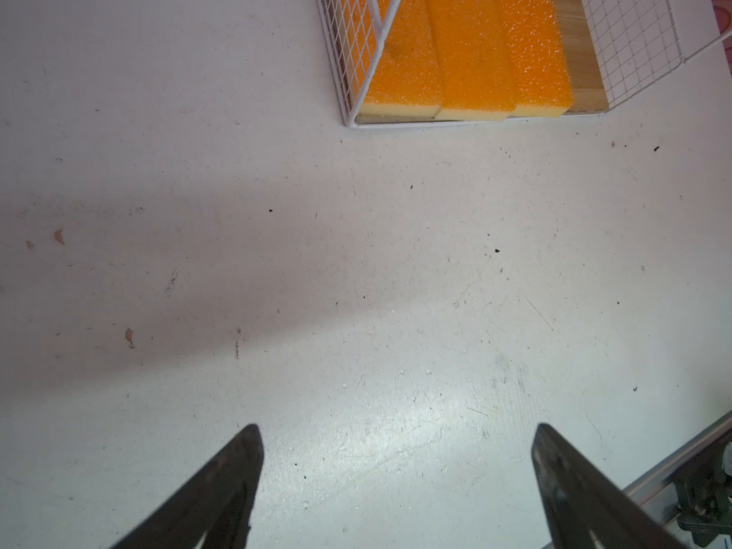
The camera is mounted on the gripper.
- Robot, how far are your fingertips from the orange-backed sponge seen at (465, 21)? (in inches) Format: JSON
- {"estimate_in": 11.4}
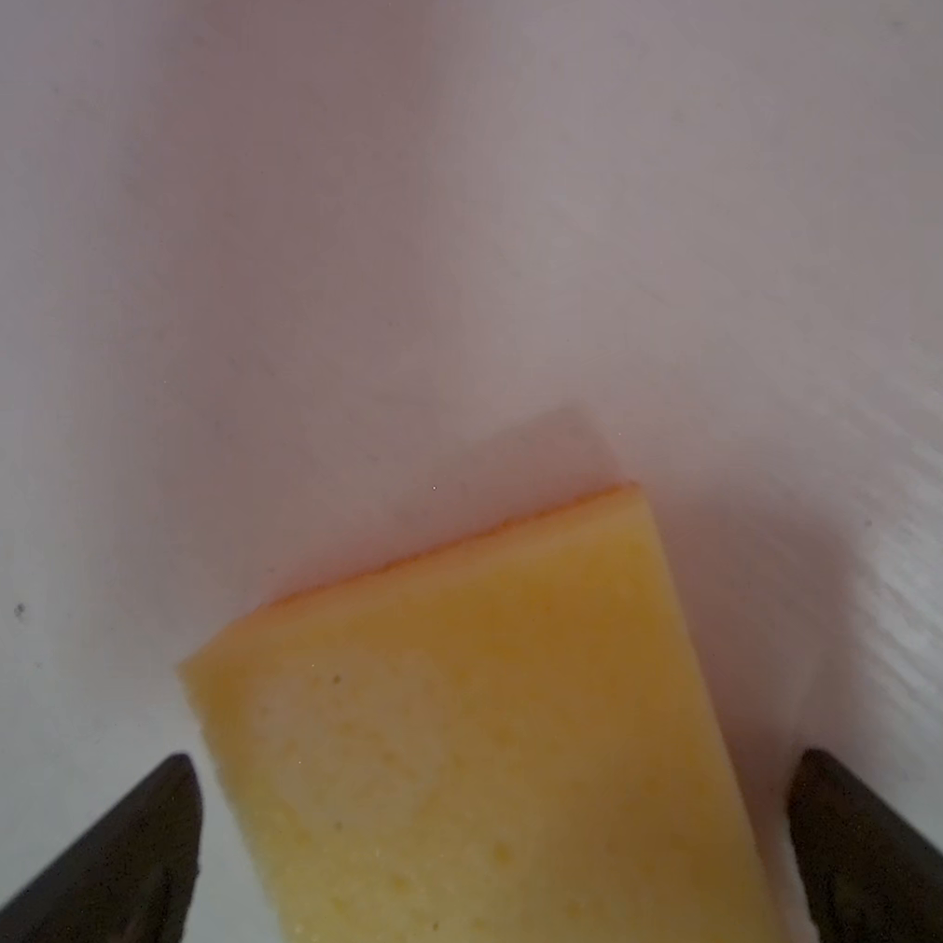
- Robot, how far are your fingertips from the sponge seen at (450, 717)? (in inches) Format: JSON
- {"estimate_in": 0.8}
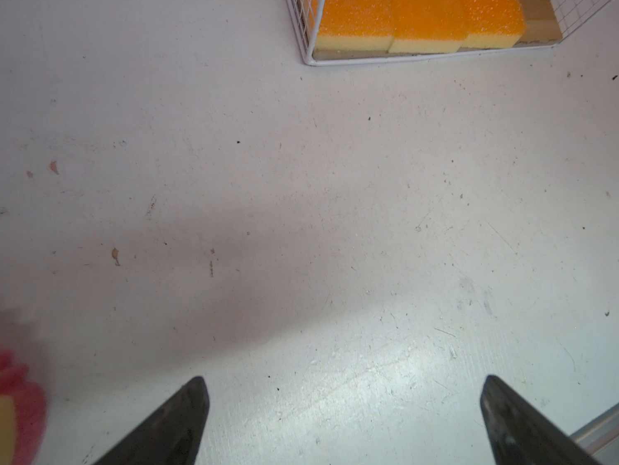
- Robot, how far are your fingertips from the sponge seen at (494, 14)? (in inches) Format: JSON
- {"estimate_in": 12.5}
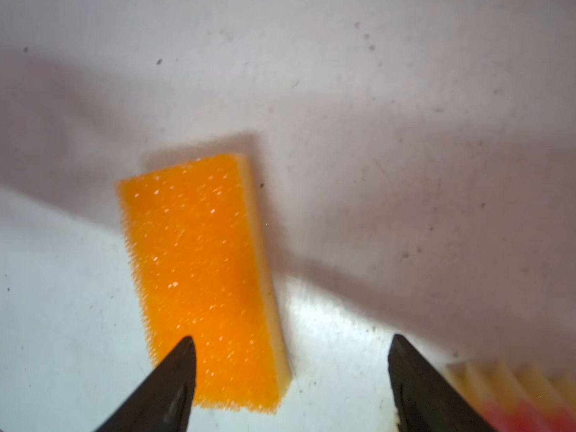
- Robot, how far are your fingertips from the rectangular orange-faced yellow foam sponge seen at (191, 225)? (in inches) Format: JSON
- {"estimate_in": 2.8}
